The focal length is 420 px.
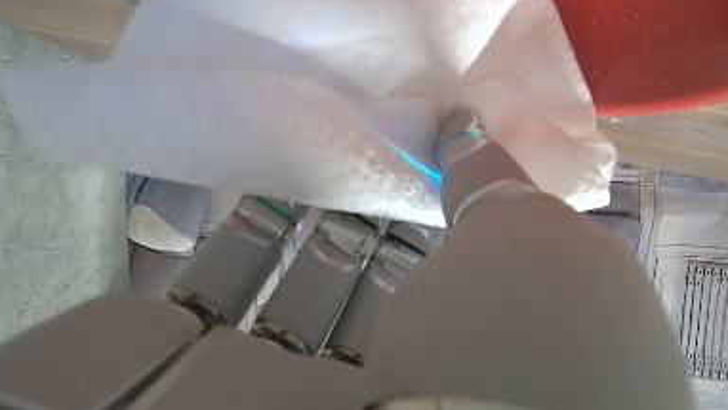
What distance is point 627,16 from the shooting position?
0.500 feet

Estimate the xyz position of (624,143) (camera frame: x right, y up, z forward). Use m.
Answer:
(0.336, 0.072, 0.522)

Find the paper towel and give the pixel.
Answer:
[315,84]

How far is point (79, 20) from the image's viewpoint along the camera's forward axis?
497 mm

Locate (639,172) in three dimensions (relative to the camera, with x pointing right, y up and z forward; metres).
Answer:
(0.462, 0.050, 0.671)

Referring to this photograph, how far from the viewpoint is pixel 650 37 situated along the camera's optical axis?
14.6 centimetres

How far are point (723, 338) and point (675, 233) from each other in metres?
0.194

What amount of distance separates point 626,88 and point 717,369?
0.779 metres

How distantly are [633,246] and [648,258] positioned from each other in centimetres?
3.4

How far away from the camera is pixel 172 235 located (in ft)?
2.461

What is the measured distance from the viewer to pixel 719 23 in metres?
0.122

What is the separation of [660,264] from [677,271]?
0.033 m

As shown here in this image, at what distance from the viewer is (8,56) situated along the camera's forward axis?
1.986 feet

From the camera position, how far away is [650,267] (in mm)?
668

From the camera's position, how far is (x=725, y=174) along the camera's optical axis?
58.5cm
